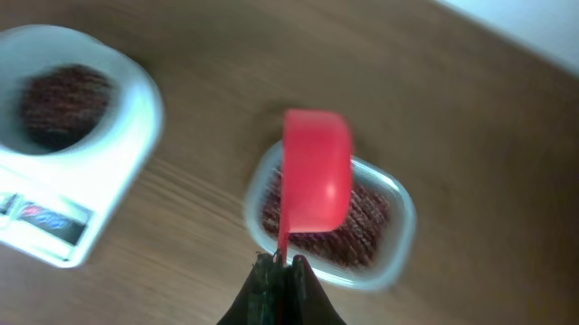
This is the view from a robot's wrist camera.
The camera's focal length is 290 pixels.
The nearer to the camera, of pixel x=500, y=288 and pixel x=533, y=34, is pixel x=500, y=288.
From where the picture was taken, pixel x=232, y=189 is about 34.7 cm away.
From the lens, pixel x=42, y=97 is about 28.7 cm away.
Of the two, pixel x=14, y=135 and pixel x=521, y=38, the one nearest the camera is pixel x=14, y=135.
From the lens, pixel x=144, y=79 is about 32.5 cm away.
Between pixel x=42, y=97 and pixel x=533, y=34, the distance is 64.3 cm.
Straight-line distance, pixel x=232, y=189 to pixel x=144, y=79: 15.7 cm.
